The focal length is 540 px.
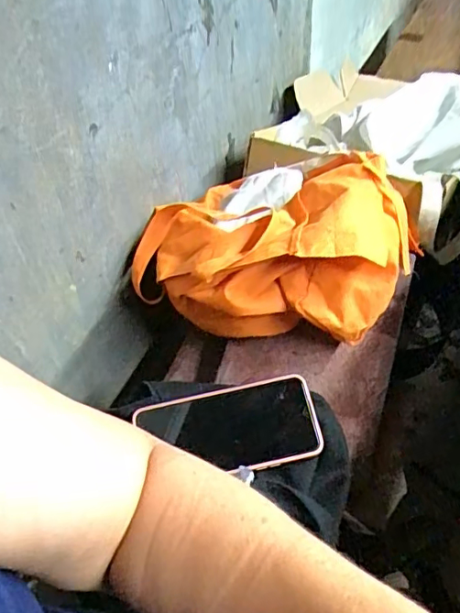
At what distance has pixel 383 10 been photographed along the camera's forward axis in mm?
1365

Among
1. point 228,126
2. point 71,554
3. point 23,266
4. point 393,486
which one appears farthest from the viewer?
point 228,126

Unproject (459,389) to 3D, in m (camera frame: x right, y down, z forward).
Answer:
(0.521, 0.190, 1.239)

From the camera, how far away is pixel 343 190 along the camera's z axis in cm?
55.2

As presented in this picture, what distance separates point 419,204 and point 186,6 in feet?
1.126

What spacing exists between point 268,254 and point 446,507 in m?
0.738

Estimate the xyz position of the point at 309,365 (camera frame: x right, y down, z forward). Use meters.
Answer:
(0.085, 0.063, 0.584)

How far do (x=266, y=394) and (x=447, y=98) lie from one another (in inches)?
22.99

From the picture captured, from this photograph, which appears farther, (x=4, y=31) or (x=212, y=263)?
(x=212, y=263)

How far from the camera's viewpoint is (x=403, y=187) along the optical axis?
664 millimetres

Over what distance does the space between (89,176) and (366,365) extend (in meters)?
0.351

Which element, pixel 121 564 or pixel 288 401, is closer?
pixel 121 564

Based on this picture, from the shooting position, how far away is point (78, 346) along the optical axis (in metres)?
0.637

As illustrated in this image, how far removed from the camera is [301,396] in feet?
1.637

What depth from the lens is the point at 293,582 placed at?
0.681 feet

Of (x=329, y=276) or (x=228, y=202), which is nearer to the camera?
(x=329, y=276)

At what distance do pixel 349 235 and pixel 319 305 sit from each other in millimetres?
78

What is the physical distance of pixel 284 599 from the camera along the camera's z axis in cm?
20.6

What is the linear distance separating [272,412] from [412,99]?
0.595 m

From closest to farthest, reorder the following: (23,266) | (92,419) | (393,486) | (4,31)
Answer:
1. (92,419)
2. (4,31)
3. (23,266)
4. (393,486)

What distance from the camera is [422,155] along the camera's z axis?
759 millimetres

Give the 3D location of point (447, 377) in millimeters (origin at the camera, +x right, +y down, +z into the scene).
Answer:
(495, 163, 1241)

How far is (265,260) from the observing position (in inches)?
20.55
